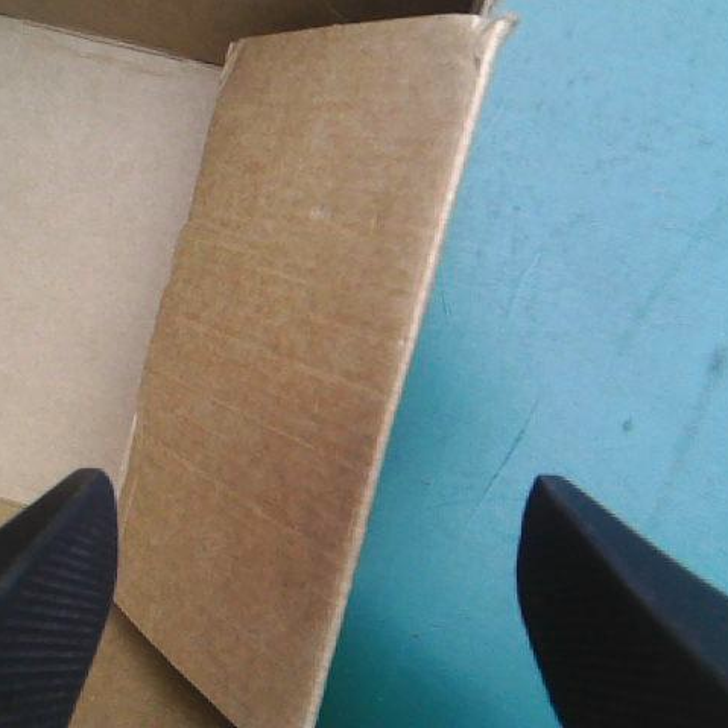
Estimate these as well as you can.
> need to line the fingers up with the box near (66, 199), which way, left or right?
Left
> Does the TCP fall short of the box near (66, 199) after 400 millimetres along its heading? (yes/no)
No
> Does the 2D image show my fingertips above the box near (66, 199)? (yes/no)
No
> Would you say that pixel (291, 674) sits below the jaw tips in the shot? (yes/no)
Yes
